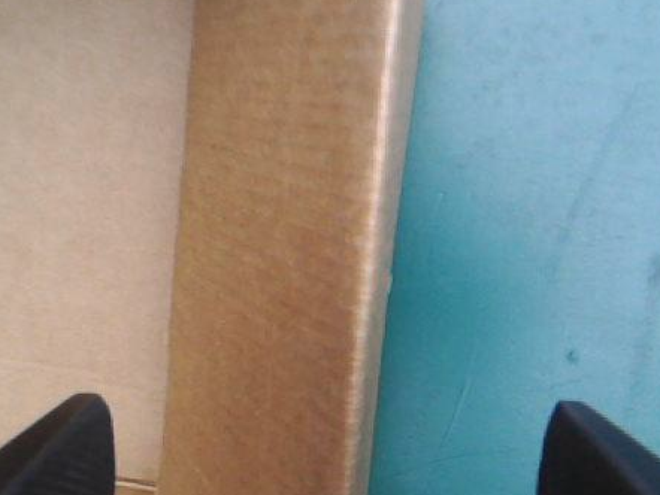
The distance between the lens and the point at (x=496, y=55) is 0.240 metres.
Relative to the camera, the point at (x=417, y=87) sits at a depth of 0.244 metres.
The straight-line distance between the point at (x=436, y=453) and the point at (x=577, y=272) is 0.077 metres.
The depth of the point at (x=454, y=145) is 0.243 metres.
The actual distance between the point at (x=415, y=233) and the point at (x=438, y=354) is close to 0.041 metres.
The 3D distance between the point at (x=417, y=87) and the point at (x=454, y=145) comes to 0.023 metres.
